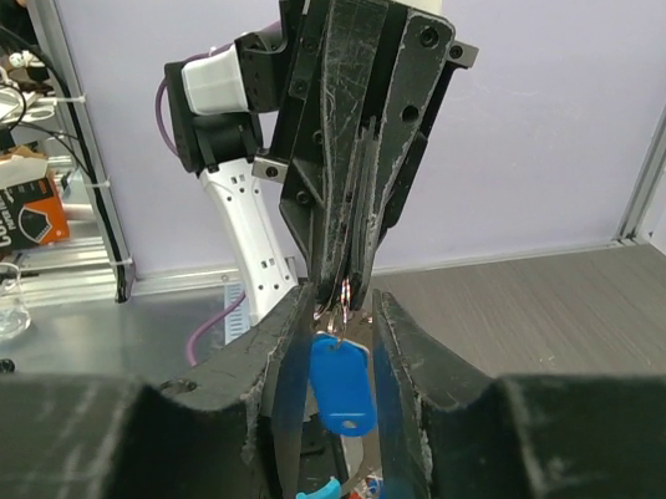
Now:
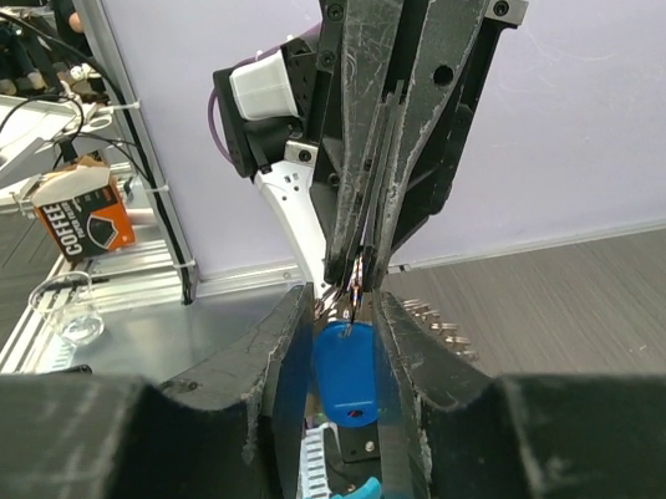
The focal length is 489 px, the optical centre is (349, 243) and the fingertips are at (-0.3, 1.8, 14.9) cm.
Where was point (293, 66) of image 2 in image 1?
[245, 59]
